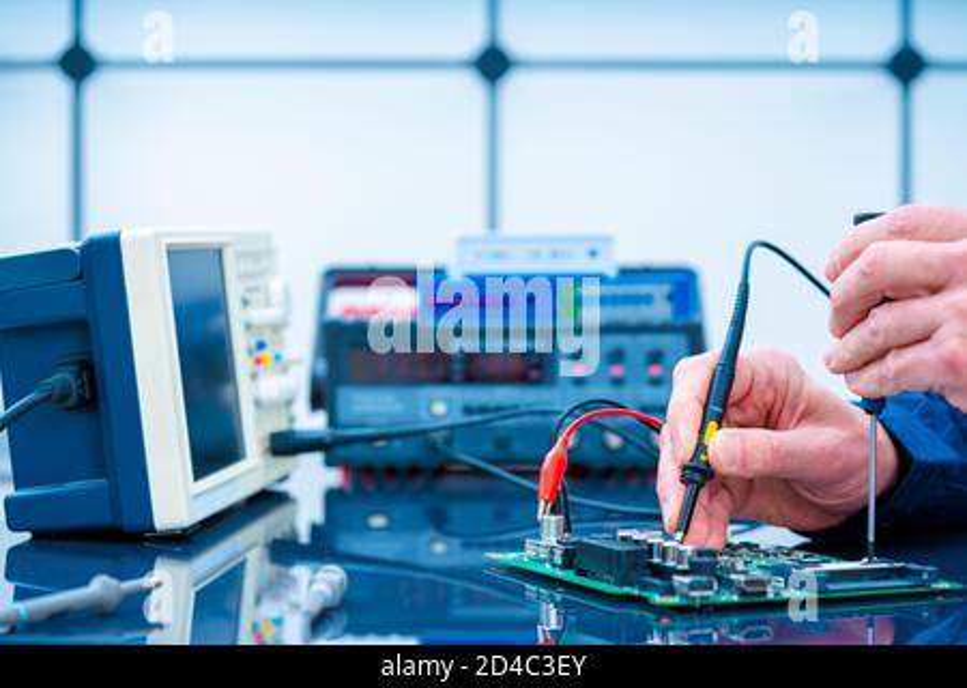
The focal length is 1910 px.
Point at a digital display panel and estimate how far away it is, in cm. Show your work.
Pixel: (207, 360)
Edges: (194, 250), (218, 469)
Span in the image = √((218 − 194)² + (469 − 250)²) = 220 px
True span ≈ 9.9 cm
Depth = focal length × true span / span in the image = 1910 × 9.9 / 220 = 86.0 cm
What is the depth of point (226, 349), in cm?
90.5
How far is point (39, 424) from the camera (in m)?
0.805
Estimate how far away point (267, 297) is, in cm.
98.7
